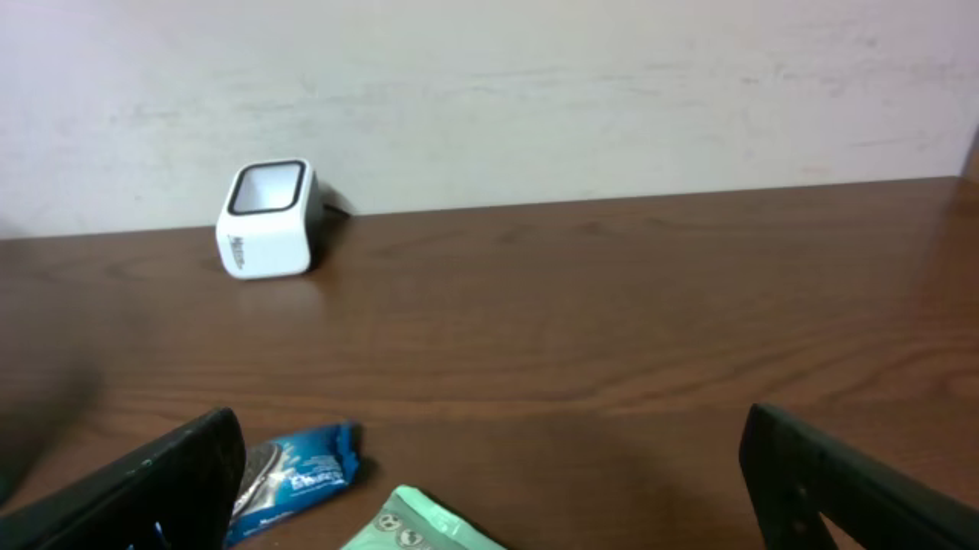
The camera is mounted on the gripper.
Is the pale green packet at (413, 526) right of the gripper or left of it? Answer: left
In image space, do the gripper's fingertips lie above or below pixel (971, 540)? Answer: Above
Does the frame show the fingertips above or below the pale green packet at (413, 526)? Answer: Above
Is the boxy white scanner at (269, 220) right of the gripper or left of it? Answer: left
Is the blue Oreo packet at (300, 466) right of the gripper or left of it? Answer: left
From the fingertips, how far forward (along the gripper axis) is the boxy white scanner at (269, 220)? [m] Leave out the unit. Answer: 0.386
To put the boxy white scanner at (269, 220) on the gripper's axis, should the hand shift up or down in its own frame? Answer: down
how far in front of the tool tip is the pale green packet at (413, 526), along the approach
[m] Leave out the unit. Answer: 0.099
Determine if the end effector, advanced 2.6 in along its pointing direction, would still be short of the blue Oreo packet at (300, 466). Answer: Yes
